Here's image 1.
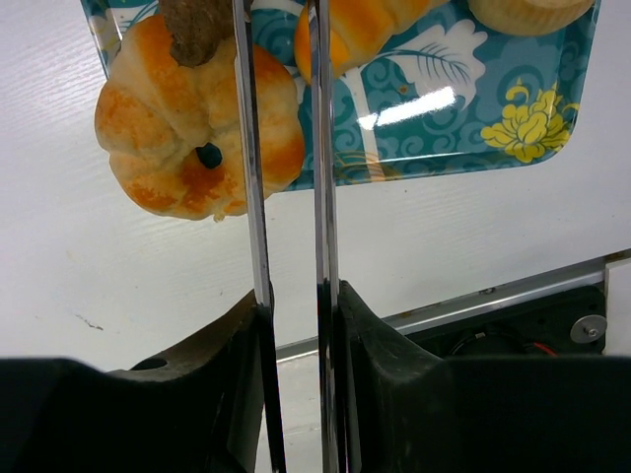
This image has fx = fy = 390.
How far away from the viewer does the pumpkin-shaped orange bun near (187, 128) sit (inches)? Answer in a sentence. The camera is 7.4 inches from the pumpkin-shaped orange bun near (187, 128).
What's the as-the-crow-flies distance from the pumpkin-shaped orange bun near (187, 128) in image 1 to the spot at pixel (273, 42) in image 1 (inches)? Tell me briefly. About 2.8 inches.
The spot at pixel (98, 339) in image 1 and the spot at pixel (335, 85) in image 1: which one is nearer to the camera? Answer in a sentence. The spot at pixel (335, 85) in image 1 is closer.
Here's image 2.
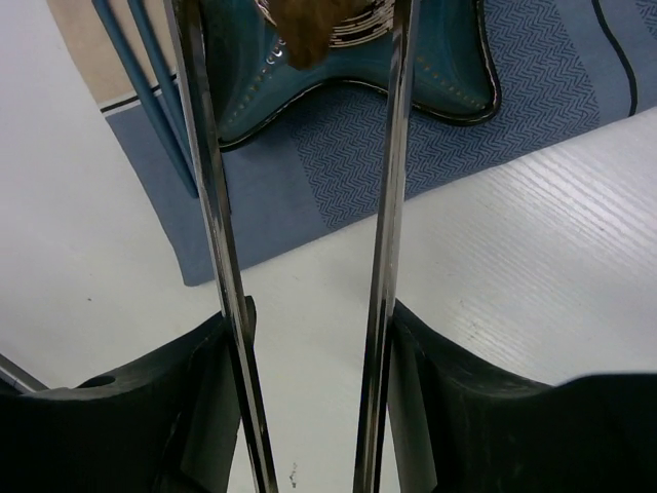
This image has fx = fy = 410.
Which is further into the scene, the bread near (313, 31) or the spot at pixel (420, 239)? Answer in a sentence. That's the spot at pixel (420, 239).
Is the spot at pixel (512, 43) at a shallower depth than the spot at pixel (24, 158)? Yes
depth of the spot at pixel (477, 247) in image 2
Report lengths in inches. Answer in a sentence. I'd say 8.9 inches.
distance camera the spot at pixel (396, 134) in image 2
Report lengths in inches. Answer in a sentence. The depth is 8.1 inches.
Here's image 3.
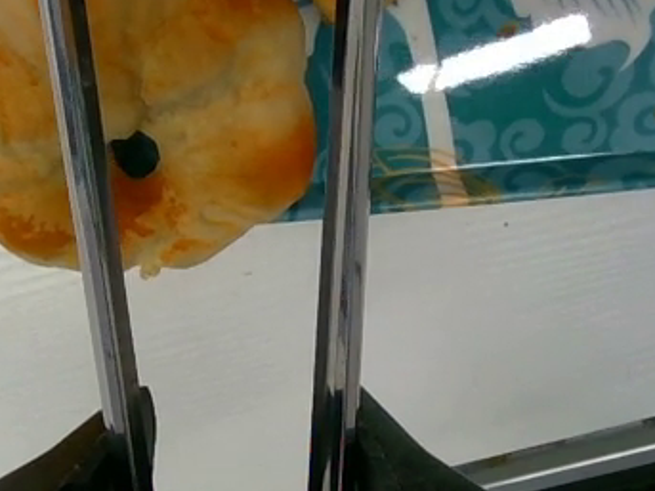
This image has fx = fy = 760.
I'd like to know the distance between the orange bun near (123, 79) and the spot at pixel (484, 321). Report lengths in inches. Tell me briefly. Looks like 6.4 inches.
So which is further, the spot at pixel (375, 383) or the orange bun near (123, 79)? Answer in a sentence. The spot at pixel (375, 383) is farther.
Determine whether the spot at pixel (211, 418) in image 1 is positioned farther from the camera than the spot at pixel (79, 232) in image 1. No
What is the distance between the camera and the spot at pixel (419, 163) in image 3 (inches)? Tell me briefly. About 10.0 inches from the camera.
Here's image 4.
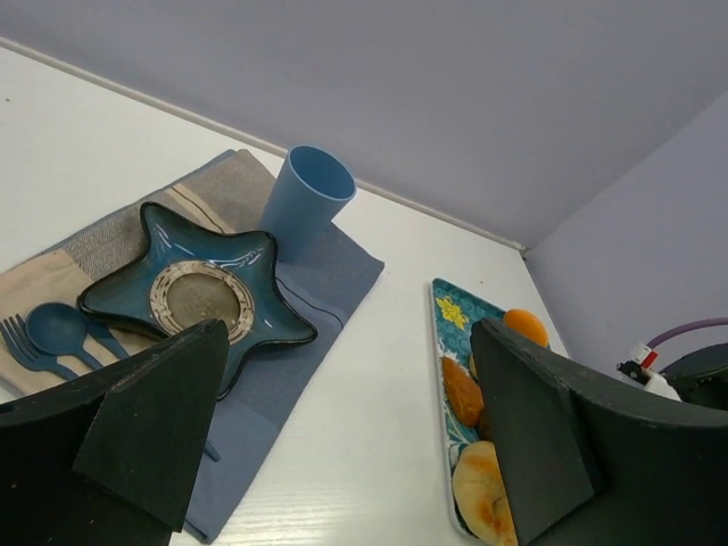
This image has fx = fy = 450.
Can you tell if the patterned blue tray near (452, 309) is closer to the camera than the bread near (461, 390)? No
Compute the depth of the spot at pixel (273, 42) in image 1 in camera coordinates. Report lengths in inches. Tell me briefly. Roughly 8.4 inches from the viewpoint.
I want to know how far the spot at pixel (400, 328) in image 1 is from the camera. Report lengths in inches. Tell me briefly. About 12.6 inches from the camera.
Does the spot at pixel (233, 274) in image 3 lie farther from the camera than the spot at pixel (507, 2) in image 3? Yes
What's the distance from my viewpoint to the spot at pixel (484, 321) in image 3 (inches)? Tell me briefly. Around 11.3 inches.
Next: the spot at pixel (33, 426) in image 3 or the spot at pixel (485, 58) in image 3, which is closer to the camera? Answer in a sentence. The spot at pixel (485, 58) in image 3 is closer to the camera.
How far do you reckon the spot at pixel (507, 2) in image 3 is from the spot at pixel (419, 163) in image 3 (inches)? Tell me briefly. 2.2 inches
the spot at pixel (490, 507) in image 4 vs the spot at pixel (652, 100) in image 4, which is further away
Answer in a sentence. That would be the spot at pixel (652, 100) in image 4.
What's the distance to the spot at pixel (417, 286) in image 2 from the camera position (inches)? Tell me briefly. Somewhere near 9.5 inches.
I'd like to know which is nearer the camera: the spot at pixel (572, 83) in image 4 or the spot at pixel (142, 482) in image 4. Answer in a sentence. The spot at pixel (142, 482) in image 4 is closer.
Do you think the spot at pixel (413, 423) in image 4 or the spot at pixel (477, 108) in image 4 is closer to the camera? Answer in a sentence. Pretty sure it's the spot at pixel (413, 423) in image 4.
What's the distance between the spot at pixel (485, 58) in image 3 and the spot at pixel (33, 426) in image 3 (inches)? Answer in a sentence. The distance is about 8.8 inches.
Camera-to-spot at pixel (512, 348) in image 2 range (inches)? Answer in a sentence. I'd estimate 9.4 inches.
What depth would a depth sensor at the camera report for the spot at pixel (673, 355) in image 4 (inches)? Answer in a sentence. It's 29.1 inches away.
